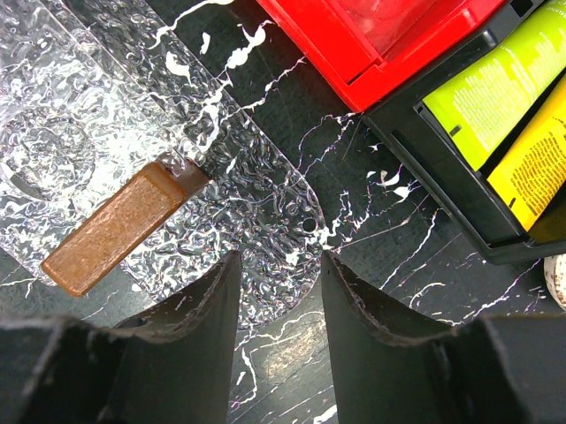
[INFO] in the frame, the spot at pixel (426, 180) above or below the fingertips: above
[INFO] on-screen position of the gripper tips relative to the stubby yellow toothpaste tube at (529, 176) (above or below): below
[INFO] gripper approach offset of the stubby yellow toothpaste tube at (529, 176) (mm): 51
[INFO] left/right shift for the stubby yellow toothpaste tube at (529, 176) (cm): right: 13
